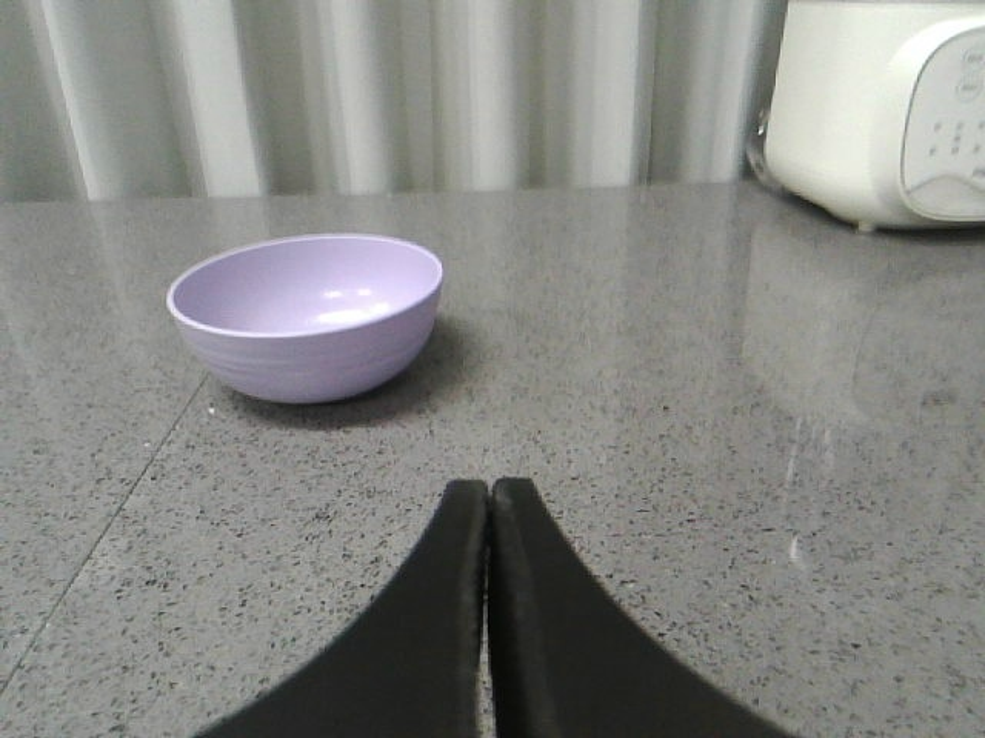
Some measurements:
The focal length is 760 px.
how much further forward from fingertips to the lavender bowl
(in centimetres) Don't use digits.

Thirty-one centimetres

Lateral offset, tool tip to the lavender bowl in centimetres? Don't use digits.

Left: eleven centimetres

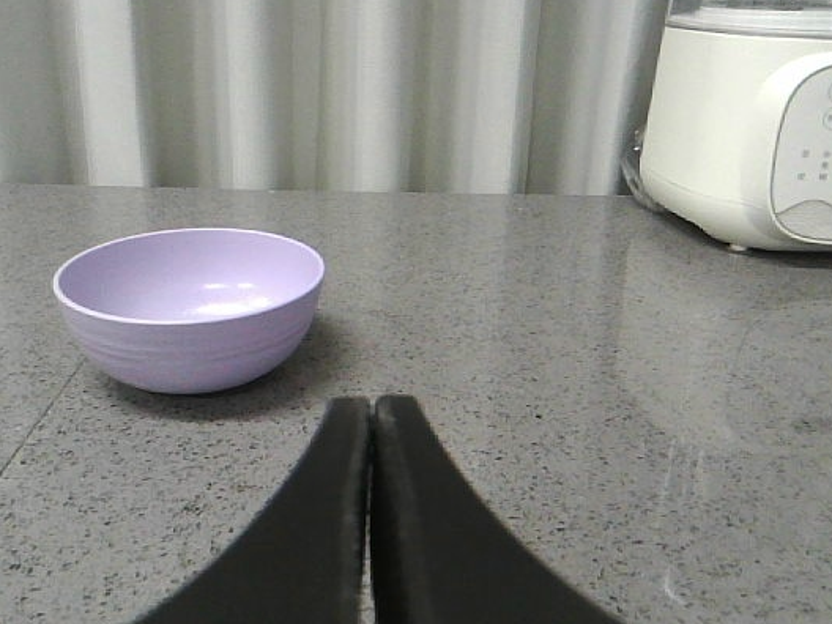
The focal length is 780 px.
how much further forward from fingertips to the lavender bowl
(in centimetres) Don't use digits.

Thirty-two centimetres

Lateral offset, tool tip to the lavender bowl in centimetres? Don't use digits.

Left: eight centimetres

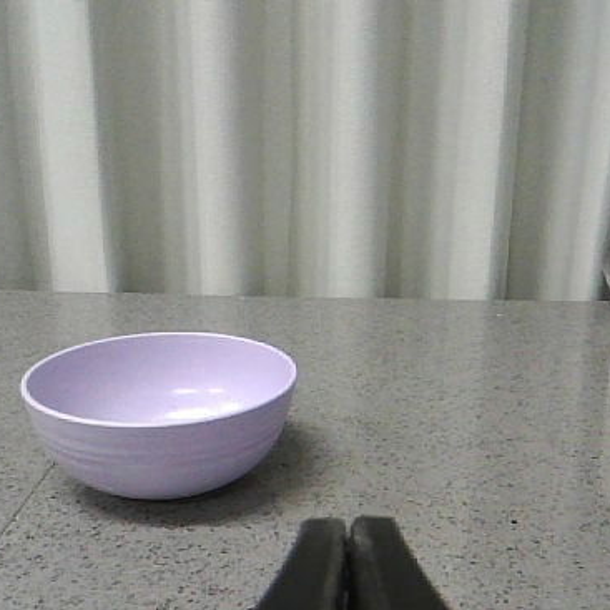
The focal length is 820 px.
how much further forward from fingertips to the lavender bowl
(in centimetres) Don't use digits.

Thirty-three centimetres

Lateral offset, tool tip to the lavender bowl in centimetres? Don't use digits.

Left: twelve centimetres

